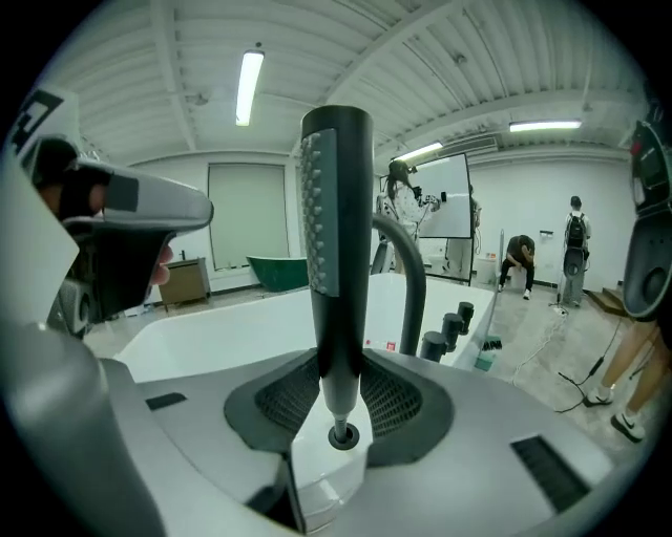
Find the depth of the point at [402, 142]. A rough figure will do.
3.1 m
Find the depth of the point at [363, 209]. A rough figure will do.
0.1 m
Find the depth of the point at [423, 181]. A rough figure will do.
1.9 m
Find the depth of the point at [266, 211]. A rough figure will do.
3.8 m
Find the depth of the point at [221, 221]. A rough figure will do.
3.2 m
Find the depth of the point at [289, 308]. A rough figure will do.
0.8 m
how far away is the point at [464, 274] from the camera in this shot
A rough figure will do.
1.7 m
